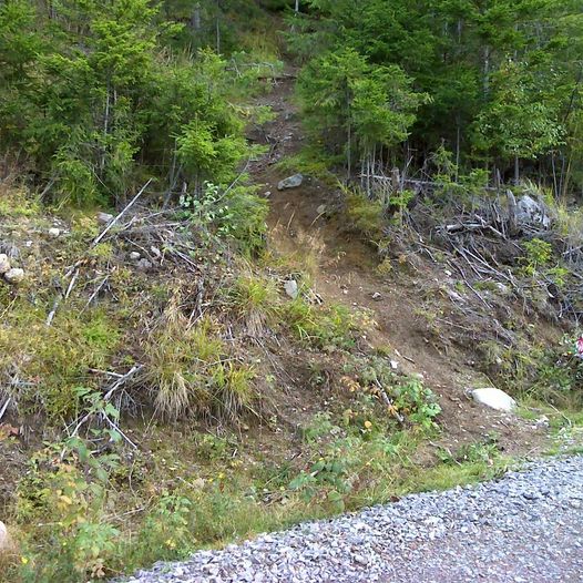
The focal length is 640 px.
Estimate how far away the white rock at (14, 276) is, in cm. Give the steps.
Edge pixels: (4, 275), (24, 275)
True span ~ 16.5 cm
Span in the image = 24 - 4 = 20 px
Distance = focal length * true span / span in the image = 640 * 16.5 / 20 = 528.0 cm
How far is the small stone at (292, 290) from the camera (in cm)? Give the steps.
Edge pixels: (292, 279), (292, 299)
True span ~ 20.1 cm
Span in the image = 299 - 279 = 20 px
Distance = focal length * true span / span in the image = 640 * 20.1 / 20 = 643.2 cm
